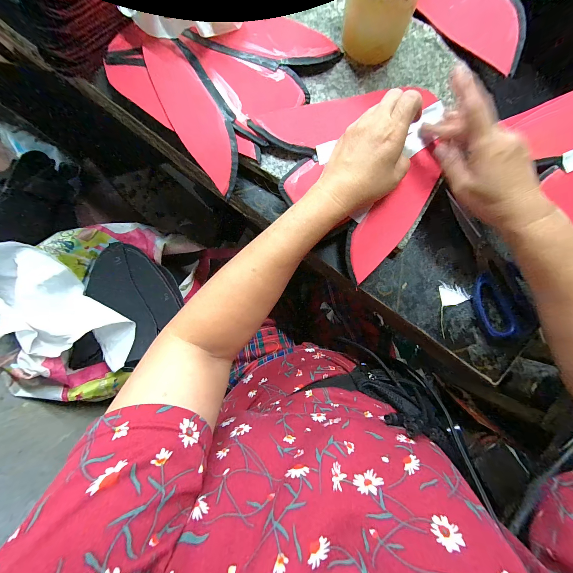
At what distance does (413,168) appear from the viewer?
0.288 metres

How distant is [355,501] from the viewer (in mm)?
184

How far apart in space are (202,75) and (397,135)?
244 millimetres

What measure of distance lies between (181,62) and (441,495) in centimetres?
50.5

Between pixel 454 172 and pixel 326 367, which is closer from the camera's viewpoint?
pixel 454 172

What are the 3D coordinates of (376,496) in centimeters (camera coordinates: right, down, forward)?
(7.0, 16.3, 18.8)

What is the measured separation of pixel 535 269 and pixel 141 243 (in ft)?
1.953

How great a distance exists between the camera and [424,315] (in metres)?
0.298

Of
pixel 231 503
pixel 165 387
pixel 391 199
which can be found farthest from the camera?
pixel 391 199

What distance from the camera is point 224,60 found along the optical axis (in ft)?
0.968

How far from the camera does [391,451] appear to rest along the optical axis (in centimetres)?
21.9

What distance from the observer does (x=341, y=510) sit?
176 mm

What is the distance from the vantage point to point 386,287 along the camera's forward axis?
0.303m

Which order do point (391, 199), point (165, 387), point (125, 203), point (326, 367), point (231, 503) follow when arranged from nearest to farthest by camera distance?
point (231, 503), point (165, 387), point (391, 199), point (326, 367), point (125, 203)

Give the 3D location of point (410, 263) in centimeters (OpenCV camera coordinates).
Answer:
(15.7, -2.9, 30.5)

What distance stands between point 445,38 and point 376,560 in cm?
53.1

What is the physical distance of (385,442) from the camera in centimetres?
22.9

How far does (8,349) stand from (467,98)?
0.761 m

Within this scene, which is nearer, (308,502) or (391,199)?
(308,502)

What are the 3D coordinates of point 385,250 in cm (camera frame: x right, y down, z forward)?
(11.9, -4.3, 29.0)

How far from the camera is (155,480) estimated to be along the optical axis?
148 mm

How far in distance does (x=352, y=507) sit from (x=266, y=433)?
0.090 metres

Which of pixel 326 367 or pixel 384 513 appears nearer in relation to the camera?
pixel 384 513
